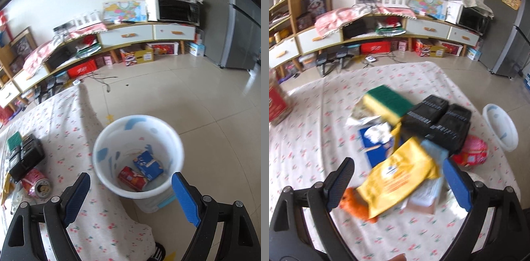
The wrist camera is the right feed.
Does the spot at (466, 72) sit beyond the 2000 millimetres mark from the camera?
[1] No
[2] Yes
[1]
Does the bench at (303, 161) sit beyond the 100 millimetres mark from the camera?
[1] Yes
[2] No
[1]
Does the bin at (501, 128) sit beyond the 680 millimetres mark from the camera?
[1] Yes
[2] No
[2]
